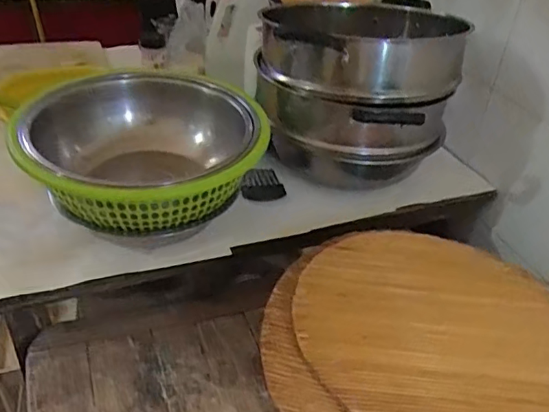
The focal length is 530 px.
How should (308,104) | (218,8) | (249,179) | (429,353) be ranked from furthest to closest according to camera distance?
(218,8), (249,179), (308,104), (429,353)

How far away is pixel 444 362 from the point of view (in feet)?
2.07

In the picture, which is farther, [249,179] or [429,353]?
[249,179]

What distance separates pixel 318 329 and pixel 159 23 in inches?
31.27

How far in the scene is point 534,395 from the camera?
24.01 inches

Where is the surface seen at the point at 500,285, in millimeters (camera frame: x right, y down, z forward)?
(324, 113, 756)

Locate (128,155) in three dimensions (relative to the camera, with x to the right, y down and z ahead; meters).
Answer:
(-0.237, -0.081, 0.860)

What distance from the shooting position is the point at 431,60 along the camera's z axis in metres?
0.79

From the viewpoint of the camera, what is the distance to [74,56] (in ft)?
3.87

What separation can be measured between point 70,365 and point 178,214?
276 millimetres

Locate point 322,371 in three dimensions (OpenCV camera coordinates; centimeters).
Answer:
(5.5, 18.8, 60.4)

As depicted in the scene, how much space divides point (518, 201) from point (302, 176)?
41.2cm

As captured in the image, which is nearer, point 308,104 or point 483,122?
point 308,104

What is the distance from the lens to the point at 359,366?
613 millimetres

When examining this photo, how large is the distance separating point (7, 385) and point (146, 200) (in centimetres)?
92.8

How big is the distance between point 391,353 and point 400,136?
36.9 cm

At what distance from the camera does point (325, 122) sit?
2.815ft

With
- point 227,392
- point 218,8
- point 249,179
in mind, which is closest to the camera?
point 227,392

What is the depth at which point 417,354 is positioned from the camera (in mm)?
637

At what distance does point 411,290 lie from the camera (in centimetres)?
72.9

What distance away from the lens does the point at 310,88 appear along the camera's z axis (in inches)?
33.17

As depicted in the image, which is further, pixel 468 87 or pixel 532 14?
pixel 468 87

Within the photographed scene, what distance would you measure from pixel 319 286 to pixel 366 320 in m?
0.08
